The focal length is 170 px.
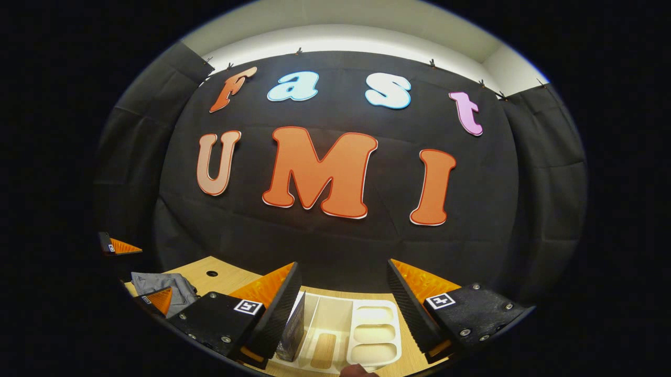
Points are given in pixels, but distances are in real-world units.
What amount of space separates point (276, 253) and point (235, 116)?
64.6 centimetres

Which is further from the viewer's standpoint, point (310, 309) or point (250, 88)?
point (250, 88)

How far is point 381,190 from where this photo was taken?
0.503m

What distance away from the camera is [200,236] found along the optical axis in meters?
0.582

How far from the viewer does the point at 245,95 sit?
1.797 ft

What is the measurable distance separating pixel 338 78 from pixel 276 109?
28.4 centimetres

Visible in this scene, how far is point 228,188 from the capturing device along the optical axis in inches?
21.65

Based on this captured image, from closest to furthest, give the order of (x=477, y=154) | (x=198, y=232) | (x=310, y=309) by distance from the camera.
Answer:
(x=310, y=309), (x=477, y=154), (x=198, y=232)

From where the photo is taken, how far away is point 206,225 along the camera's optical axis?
576mm

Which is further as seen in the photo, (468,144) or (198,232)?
(198,232)

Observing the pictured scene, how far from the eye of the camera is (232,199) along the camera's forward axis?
1.814 feet

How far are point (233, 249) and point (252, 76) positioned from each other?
0.917 m

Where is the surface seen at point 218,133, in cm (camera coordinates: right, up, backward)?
(-50.1, 29.0, -54.7)

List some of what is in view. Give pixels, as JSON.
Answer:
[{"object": "schoolbag", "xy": [162, 285]}, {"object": "bookshelf", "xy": [367, 335]}]

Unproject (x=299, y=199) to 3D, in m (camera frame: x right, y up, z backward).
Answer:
(-0.117, -0.023, -0.525)

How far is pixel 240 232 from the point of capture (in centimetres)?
56.8

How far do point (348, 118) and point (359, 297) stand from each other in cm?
74.8

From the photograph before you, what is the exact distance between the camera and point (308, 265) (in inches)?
22.07
